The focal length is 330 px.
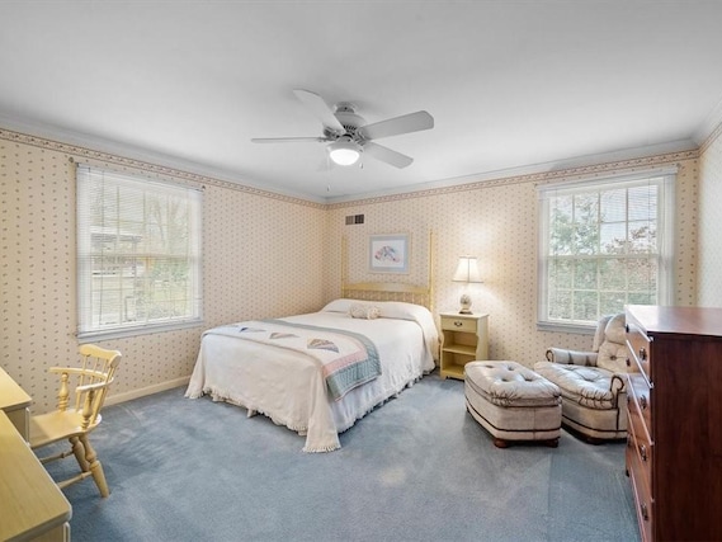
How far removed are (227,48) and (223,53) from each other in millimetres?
59

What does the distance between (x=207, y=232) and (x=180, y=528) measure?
9.89ft

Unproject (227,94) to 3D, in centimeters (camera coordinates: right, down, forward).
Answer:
(-93, -123, 234)

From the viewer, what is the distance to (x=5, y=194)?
271 cm

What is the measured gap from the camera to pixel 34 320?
2.85 m

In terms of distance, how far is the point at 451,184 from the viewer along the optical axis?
14.5 ft

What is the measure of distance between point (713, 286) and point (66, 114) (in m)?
5.32

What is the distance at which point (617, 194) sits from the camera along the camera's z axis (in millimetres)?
3418

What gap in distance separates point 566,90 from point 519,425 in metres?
2.37

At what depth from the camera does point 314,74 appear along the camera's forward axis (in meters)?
2.06

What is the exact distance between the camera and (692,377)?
1.17 metres

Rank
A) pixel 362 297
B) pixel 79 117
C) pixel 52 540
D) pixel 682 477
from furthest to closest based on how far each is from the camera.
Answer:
pixel 362 297 → pixel 79 117 → pixel 682 477 → pixel 52 540

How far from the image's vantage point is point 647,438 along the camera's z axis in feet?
4.40

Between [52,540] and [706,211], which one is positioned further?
[706,211]

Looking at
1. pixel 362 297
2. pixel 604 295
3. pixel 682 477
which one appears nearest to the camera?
pixel 682 477

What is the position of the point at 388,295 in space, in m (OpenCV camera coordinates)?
(0.42, 0.36, 4.99)

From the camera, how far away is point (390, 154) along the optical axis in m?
2.67

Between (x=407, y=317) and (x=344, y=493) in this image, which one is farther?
(x=407, y=317)

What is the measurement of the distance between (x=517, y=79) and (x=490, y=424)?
7.99 ft

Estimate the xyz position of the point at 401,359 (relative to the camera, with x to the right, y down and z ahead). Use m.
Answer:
(0.44, 0.95, 3.59)

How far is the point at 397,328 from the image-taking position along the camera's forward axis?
3.81 meters

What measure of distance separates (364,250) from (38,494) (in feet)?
14.9

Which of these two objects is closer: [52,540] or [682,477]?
[52,540]
